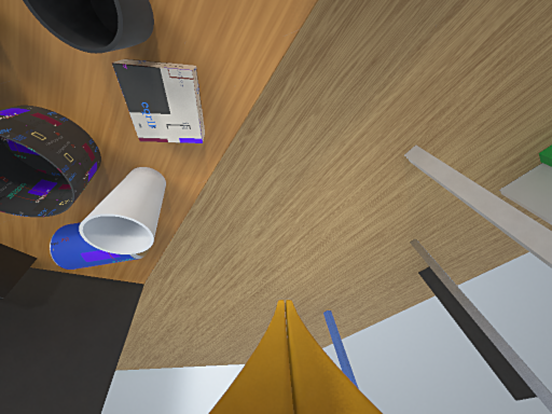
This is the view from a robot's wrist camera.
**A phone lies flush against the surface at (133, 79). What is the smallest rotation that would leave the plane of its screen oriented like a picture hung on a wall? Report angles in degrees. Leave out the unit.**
90

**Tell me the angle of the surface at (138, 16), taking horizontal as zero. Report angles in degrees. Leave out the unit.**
89

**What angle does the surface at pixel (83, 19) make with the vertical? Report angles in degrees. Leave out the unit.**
1

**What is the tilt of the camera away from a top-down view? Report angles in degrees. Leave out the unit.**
43

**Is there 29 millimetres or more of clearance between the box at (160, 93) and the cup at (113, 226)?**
Yes

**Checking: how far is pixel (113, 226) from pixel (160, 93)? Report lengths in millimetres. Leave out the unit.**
178

